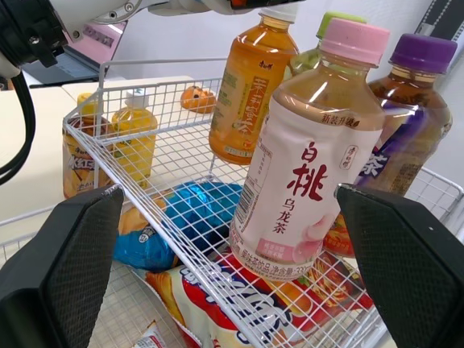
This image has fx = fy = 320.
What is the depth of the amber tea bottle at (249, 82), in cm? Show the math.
Actual span: about 14.0 cm
Edge pixels: (218, 155), (277, 19)
Apparent span = sqrt((277 - 218)^2 + (155 - 19)^2) = 148 px
Distance from the camera = focal length * actual span / apparent span = 320 * 14.0 / 148 = 30.3 cm
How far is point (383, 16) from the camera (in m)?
0.700
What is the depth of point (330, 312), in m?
0.254
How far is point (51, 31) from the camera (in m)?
0.202
